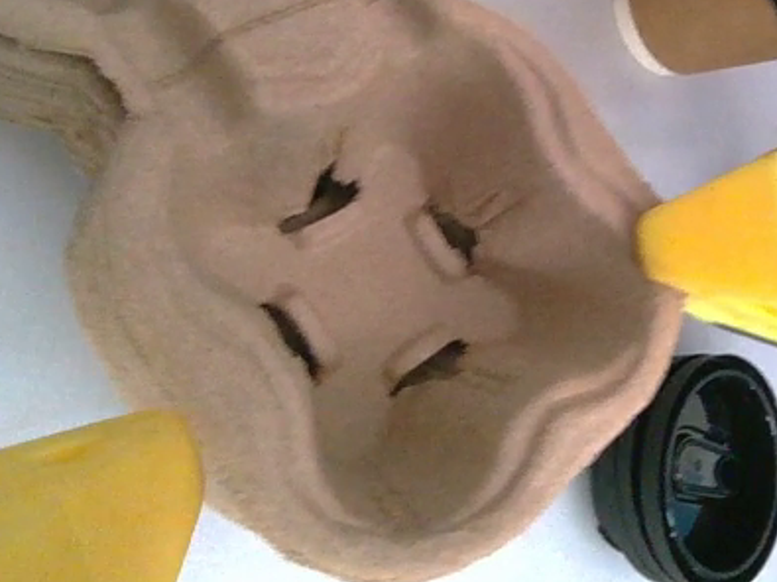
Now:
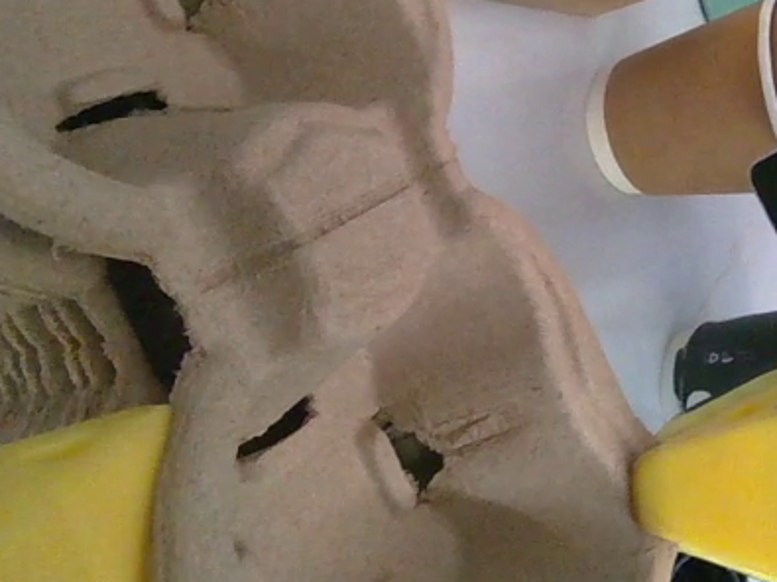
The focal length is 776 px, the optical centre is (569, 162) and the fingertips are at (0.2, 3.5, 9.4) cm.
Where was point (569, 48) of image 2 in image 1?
out of view
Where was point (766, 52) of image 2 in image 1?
out of view
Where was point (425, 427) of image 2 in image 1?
[459, 208]
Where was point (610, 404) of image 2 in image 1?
[609, 169]
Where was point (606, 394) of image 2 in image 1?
[604, 161]
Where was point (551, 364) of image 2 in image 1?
[540, 137]
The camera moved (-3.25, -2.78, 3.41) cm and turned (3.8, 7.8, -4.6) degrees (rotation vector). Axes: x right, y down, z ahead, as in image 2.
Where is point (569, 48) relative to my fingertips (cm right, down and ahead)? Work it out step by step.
Match in image 1: out of view, so can't triangulate
Depth ≈ 34.1 cm
Right of the camera = (x - centre x) * depth / focal length = (569 - 569) * 34.1 / 776 = 0.0 cm
Down from the camera = (y - centre y) * depth / focal length = (48 - 162) * 34.1 / 776 = -5.0 cm
Offset = (right, down, depth) - fingertips = (0.0, -5.0, 34.1) - (0.2, 3.5, 9.4) = (-0.2, -8.5, 24.7) cm
Between the fingers? no
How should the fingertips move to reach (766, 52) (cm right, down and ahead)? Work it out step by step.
Match in image 1: out of view, so can't triangulate
Depth ≈ 28.2 cm
Right of the camera = (x - centre x) * depth / focal length = (766 - 569) * 28.2 / 776 = 7.2 cm
Down from the camera = (y - centre y) * depth / focal length = (52 - 162) * 28.2 / 776 = -4.0 cm
Offset = (right, down, depth) - fingertips = (7.2, -4.0, 28.2) - (0.2, 3.5, 9.4) = (7.0, -7.5, 18.8) cm
Between the fingers? no
